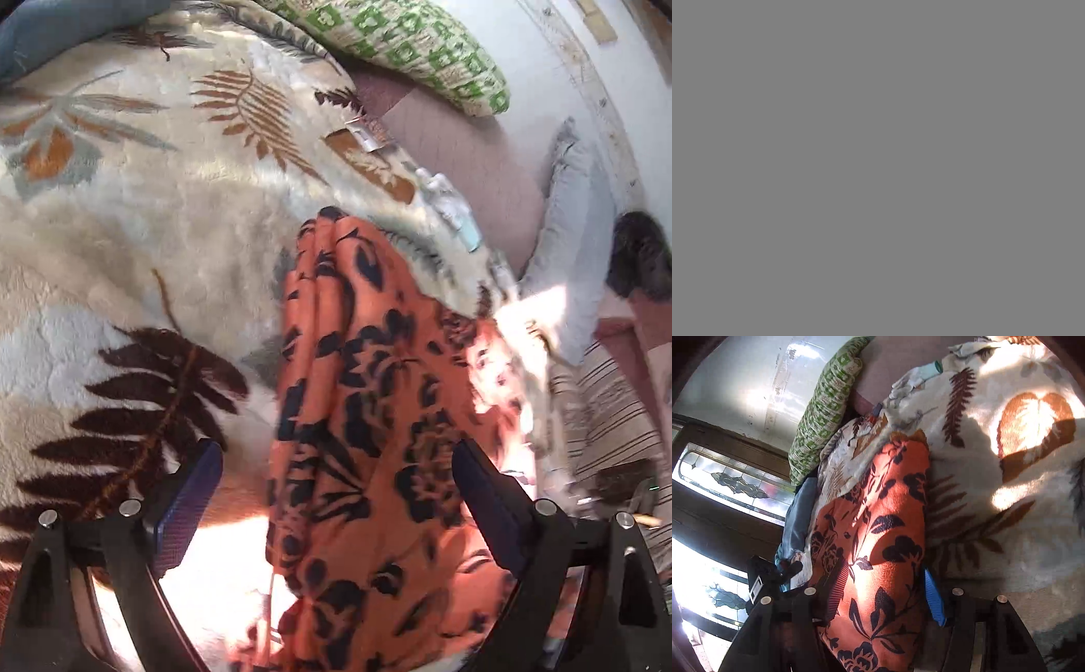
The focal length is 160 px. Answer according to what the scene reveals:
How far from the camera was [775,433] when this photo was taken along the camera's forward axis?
0.955 m

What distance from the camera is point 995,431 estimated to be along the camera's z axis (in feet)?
0.417

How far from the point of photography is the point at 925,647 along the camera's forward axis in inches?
4.00

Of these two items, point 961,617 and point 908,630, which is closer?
point 961,617

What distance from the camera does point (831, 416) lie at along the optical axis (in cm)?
45.2

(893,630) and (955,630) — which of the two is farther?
(893,630)

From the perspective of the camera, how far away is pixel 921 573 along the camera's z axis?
111 millimetres

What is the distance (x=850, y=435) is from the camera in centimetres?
50.4

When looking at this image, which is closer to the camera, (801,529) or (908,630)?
(908,630)

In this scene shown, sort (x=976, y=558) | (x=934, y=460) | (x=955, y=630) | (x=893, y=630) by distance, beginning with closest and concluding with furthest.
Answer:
1. (x=955, y=630)
2. (x=893, y=630)
3. (x=976, y=558)
4. (x=934, y=460)

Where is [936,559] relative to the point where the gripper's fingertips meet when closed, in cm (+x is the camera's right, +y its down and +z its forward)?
(5.3, 0.4, 1.5)

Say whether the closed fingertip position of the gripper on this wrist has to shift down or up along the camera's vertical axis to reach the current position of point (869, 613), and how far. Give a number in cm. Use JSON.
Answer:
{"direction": "down", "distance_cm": 3.1}

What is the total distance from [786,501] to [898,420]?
3.690 ft

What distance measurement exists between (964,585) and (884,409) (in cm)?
45.7

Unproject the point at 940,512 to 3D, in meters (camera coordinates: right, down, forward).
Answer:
(0.062, -0.006, 0.160)

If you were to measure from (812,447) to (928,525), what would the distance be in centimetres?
58.9

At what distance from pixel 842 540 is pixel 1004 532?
0.617 feet

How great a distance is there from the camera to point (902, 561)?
0.108m

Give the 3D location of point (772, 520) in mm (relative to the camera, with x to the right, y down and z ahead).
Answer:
(-813, 16, 983)

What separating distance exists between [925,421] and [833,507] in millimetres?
218

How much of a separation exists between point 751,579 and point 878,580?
248mm

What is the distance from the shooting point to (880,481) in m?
0.163

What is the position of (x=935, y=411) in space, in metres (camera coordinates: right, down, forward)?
(0.093, -0.184, 0.216)

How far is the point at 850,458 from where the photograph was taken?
1.425ft

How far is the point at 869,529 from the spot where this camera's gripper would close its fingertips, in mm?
29

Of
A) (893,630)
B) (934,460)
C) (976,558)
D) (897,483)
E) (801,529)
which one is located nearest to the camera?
(893,630)

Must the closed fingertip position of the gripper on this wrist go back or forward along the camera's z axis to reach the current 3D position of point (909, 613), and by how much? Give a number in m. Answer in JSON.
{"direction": "back", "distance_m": 0.034}
